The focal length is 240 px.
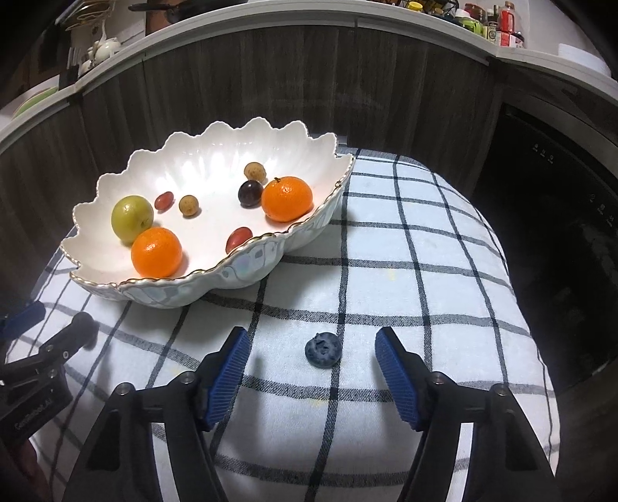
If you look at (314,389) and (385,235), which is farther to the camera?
(385,235)

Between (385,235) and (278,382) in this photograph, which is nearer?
(278,382)

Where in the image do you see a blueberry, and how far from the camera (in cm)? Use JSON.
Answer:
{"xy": [323, 350], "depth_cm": 13.2}

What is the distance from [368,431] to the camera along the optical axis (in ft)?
0.354

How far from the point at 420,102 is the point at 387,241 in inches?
19.82

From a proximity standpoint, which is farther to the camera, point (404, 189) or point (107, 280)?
point (404, 189)

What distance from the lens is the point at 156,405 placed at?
0.188 feet

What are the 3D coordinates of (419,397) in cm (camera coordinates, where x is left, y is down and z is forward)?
(-3.5, 4.3, 6.4)

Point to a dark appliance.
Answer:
[560,231]

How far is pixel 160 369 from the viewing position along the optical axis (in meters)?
0.127

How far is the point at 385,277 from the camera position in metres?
0.183

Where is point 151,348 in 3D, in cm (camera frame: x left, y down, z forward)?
(11.8, 5.9, 13.7)

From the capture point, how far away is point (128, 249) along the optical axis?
18.6 cm

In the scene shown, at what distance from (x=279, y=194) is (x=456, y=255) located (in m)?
0.173

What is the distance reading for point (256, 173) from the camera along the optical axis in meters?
0.253

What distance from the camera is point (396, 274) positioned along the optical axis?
0.606 ft

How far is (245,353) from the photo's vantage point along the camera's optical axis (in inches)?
4.32

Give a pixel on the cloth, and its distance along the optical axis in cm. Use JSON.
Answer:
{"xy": [405, 239], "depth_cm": 21.3}

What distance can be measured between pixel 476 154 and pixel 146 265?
0.780 meters

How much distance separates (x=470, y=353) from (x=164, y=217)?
0.315m
